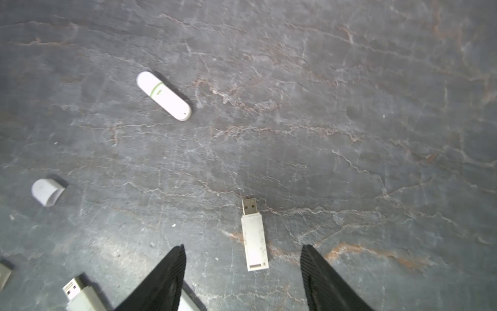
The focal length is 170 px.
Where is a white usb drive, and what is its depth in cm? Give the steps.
Position in the image: (254, 234)
Edge pixels: (243, 235), (264, 232)
Size in the image = √((264 − 243)² + (235 − 232)²) = 21 px
True size ≈ 1.8 cm
Depth = focal length × true size ÷ size in the image = 170 × 1.8 ÷ 21 = 14.6 cm
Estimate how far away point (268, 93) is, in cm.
16.9
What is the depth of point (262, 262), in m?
0.143
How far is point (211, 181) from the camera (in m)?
0.160
